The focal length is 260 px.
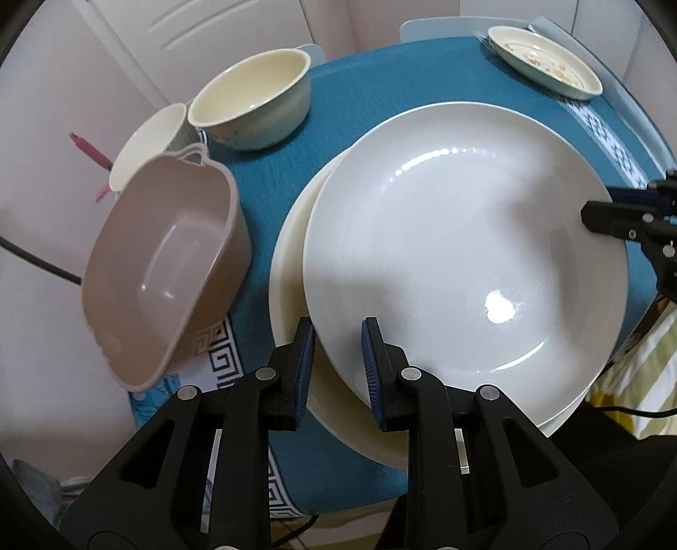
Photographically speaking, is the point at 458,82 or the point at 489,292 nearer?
the point at 489,292

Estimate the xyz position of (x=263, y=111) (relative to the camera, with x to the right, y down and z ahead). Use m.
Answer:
(-0.062, -0.129, 0.183)

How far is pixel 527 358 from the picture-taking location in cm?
11.3

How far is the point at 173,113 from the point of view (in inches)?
9.24

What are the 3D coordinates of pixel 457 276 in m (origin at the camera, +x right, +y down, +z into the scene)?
(0.069, 0.006, 0.139)

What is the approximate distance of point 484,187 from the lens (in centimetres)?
14.2

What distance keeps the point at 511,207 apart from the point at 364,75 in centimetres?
23.8

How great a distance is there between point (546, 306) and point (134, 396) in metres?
0.34

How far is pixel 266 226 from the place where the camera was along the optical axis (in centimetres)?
20.2

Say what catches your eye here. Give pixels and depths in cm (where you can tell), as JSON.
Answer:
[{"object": "cream bowl", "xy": [250, 106]}, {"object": "white bowl", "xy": [144, 140], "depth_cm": 23.7}, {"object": "brown plastic basin", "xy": [165, 262], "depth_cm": 21.2}, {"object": "large white plate", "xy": [466, 233], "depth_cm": 14.2}, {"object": "cream plate", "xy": [288, 288]}, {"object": "duck-printed plate", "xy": [546, 59]}]

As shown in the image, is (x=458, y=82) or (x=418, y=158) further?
(x=458, y=82)

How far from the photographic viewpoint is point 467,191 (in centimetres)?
14.5

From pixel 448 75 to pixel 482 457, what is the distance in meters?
0.35

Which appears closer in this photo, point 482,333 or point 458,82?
point 482,333

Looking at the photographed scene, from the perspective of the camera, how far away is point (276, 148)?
23.3 cm

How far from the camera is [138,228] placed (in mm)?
198

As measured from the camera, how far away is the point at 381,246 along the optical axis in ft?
0.48

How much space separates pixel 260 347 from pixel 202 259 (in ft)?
0.32
